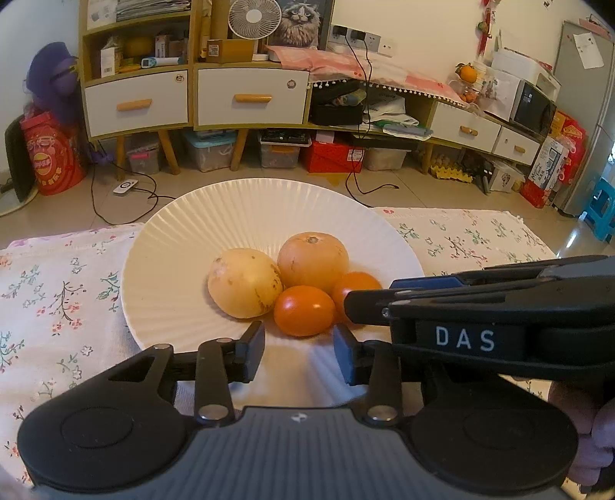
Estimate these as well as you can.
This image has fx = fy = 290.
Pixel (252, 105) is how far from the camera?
about 837 mm
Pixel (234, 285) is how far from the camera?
about 174 mm
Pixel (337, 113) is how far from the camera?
about 912 mm
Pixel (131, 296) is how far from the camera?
about 151 mm
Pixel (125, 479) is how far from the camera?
about 33 mm
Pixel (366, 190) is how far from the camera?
about 1034 mm
